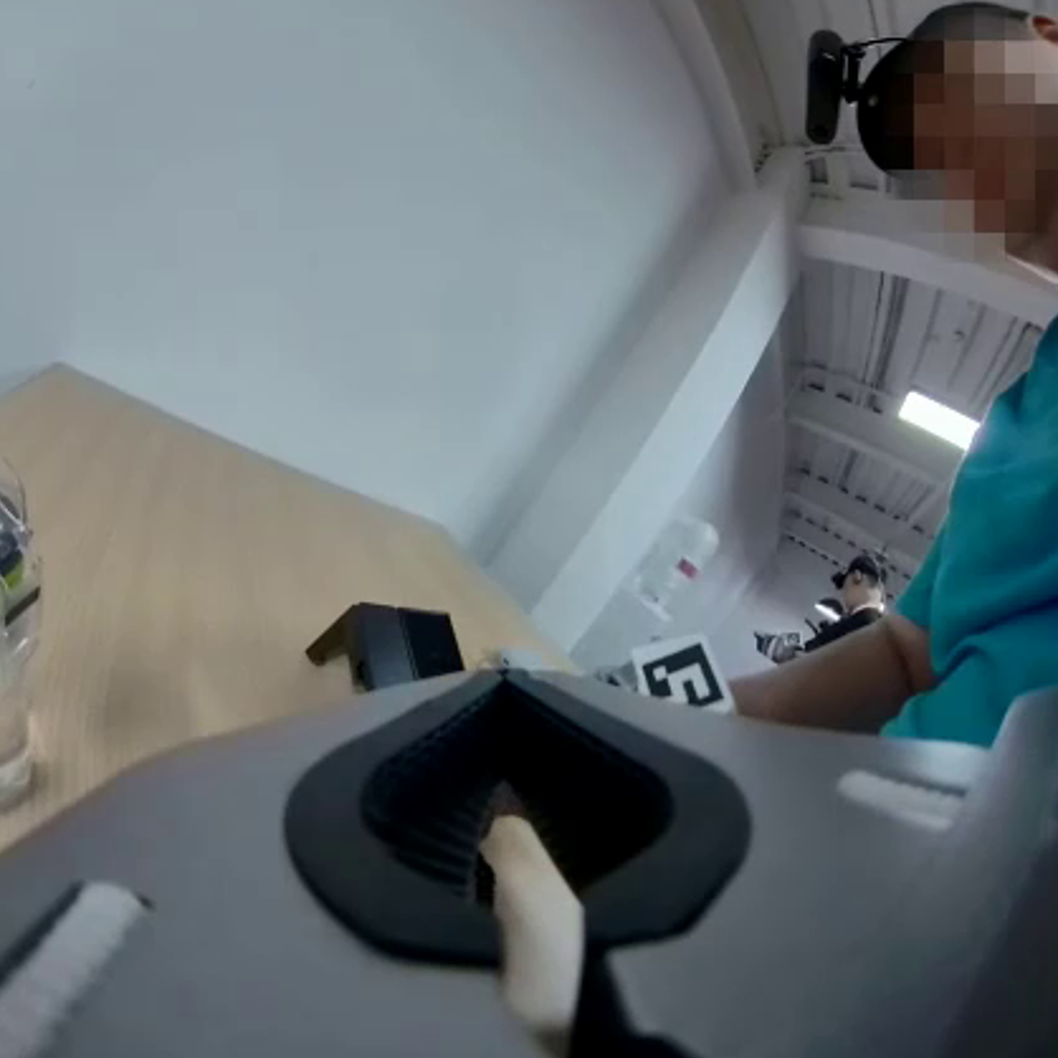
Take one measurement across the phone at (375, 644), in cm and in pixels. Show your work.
Real size ≈ 13.9 cm
Endpoints: (311, 660), (452, 627)
Size in pixels = √((452 - 311)² + (660 - 627)²) = 145 px
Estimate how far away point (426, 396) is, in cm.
91.2
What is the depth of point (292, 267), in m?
0.613
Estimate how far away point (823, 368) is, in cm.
222.3
